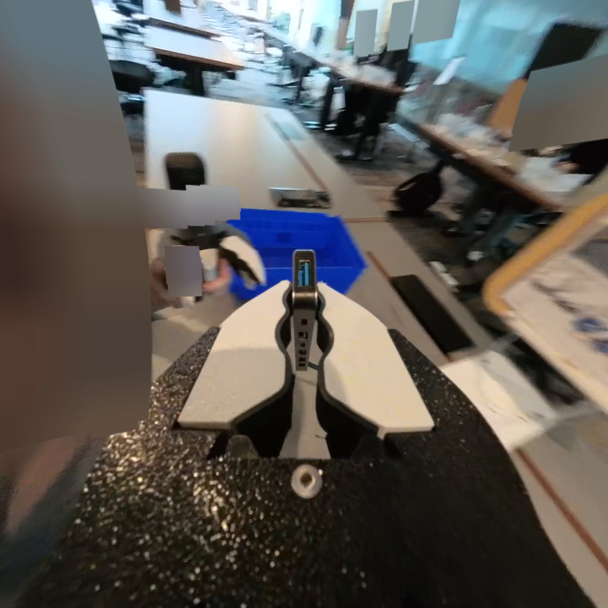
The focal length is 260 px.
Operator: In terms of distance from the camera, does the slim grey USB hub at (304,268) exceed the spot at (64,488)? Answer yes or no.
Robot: no
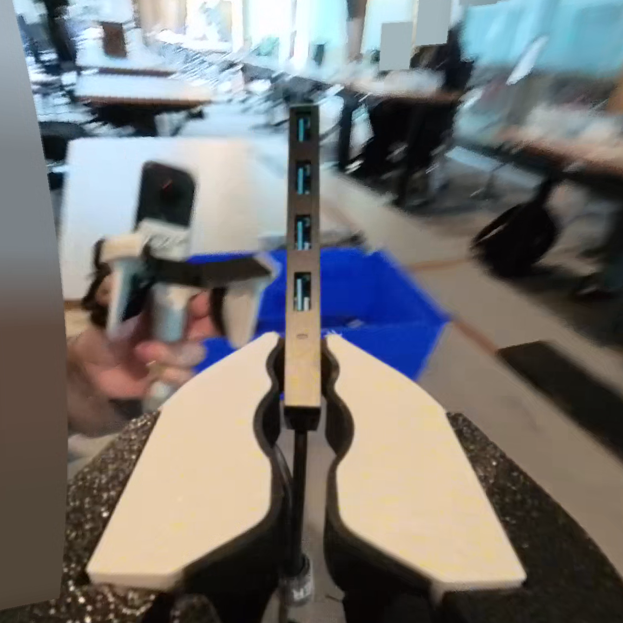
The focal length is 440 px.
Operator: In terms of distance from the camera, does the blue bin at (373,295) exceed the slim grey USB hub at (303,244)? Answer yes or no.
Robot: yes
